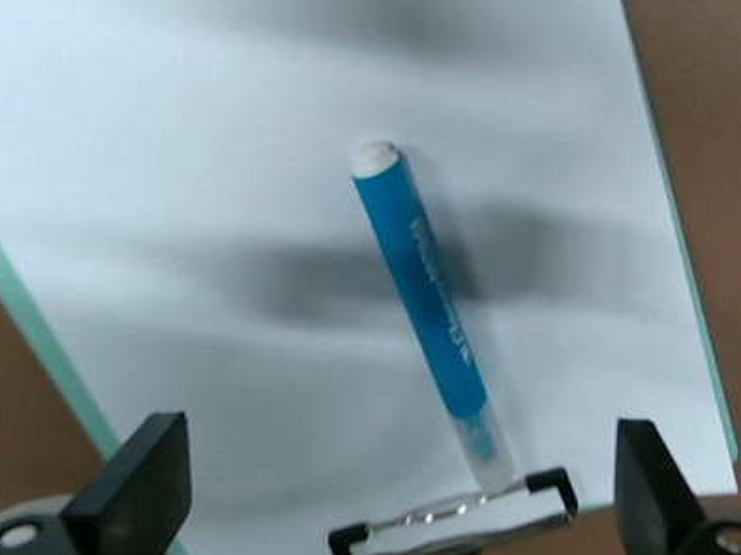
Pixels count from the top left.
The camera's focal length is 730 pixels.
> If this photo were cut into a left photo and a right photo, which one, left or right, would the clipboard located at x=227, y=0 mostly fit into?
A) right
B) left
B
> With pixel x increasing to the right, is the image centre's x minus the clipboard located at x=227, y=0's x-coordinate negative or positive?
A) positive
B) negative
A
